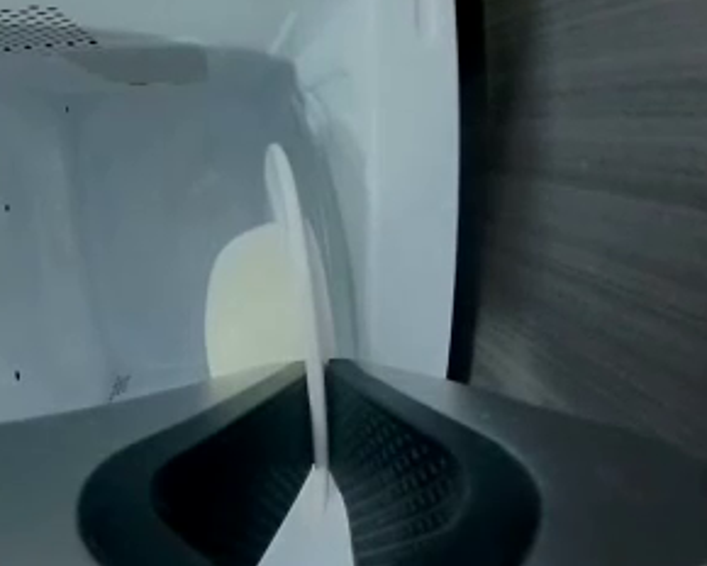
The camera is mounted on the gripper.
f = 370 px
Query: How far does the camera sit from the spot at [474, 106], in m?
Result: 0.117 meters
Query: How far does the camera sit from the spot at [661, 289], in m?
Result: 0.073 meters
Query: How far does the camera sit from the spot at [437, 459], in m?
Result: 0.073 meters
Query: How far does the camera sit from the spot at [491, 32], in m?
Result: 0.100 meters
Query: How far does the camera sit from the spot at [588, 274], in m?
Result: 0.091 meters
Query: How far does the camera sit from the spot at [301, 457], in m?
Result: 0.110 meters
